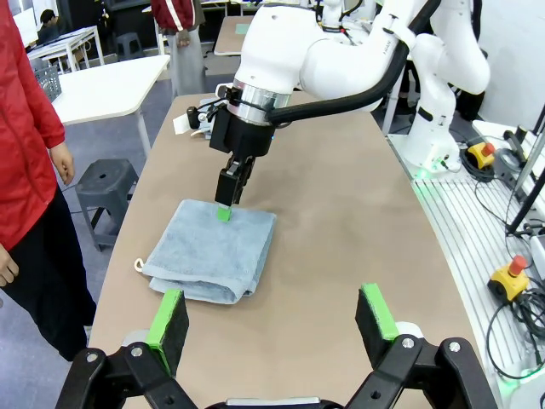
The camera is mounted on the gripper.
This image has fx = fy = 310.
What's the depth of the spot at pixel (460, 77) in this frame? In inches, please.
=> 24.6 in.
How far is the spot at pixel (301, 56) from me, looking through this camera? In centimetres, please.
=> 38.7 cm.
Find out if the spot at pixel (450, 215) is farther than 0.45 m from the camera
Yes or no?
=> Yes.
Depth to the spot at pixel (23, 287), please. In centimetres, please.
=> 59.9 cm.
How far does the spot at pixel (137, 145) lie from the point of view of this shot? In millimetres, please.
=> 2287 mm.
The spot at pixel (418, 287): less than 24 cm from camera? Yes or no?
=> No.
